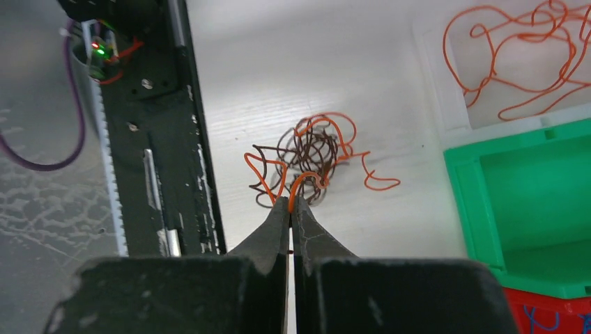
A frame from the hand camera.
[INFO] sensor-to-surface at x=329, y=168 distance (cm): 31
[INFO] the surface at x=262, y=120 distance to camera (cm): 33
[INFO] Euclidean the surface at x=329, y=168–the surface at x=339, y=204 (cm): 4
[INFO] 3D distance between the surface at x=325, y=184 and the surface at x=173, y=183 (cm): 17
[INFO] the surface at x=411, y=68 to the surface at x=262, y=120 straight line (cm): 16
